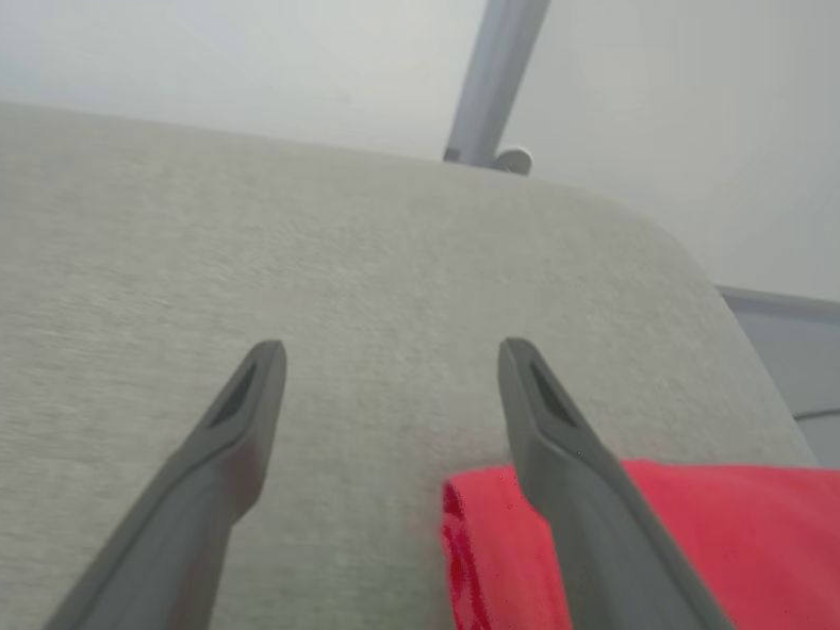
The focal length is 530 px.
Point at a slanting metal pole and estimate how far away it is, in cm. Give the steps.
Pixel: (501, 32)
Opposite edges: (486, 10), (539, 28)
Size in the image = √((539 − 486)² + (28 − 10)²) = 56 px
Real size ≈ 5.5 cm
Depth = focal length × real size / size in the image = 530 × 5.5 / 56 = 52.1 cm
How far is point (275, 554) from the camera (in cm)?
16.8
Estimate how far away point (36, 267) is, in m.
0.234
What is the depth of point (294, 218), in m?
0.293
